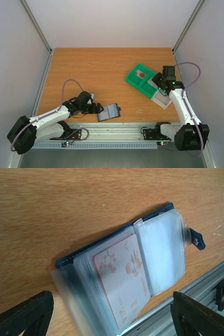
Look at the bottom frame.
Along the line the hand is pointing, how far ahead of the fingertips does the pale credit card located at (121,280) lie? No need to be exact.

approx. 3 cm

